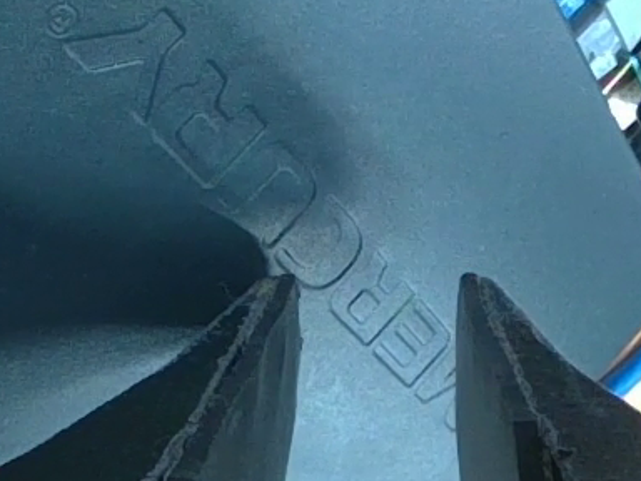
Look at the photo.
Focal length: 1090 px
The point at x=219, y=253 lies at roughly 14.3 centimetres from the camera.
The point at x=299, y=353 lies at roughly 15.3 centimetres from the camera.
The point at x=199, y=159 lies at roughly 13.4 centimetres from the camera.
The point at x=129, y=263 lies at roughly 13.6 centimetres from the camera.
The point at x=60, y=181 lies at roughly 12.5 centimetres from the camera.
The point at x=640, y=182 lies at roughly 18.7 centimetres from the camera.
